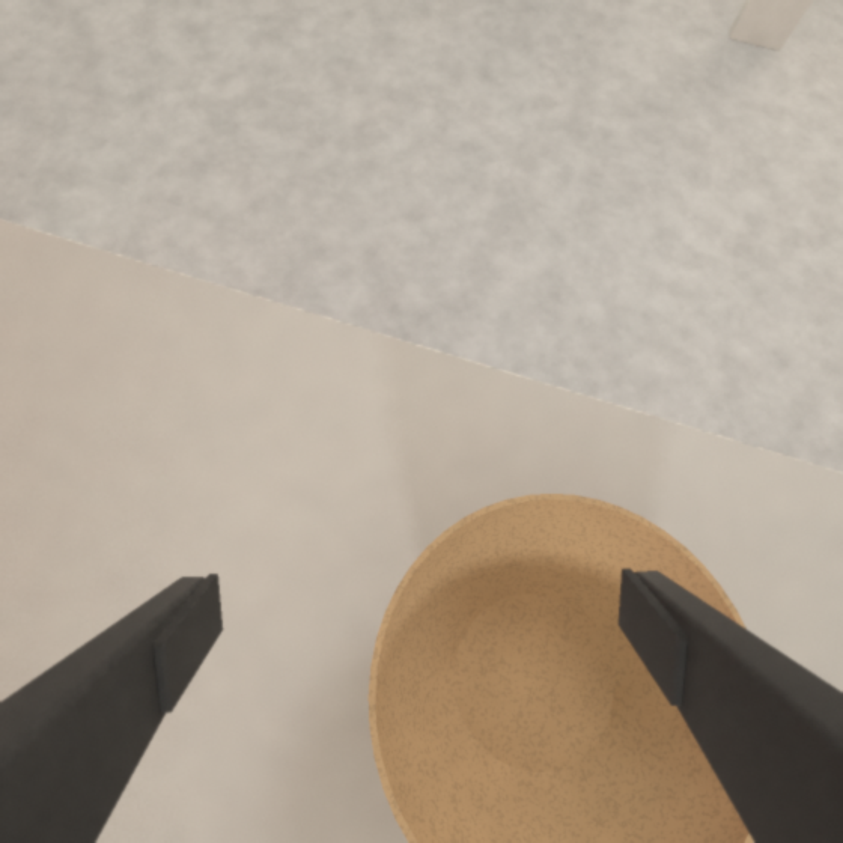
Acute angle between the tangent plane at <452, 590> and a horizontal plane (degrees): 53
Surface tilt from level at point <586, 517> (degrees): 71
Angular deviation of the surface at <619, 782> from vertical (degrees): 41
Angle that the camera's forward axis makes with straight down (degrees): 21
